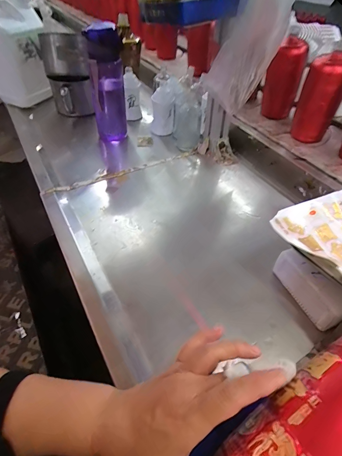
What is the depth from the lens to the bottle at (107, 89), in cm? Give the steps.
Opposite edges: (98, 21), (118, 141)
Physical span across the view ≈ 26.1 cm
Apparent span = sqrt((118 - 98)^2 + (141 - 21)^2) = 122 px
Focal length ≈ 270 px
Depth = focal length * physical span / apparent span = 270 * 26.1 / 122 = 57.8 cm
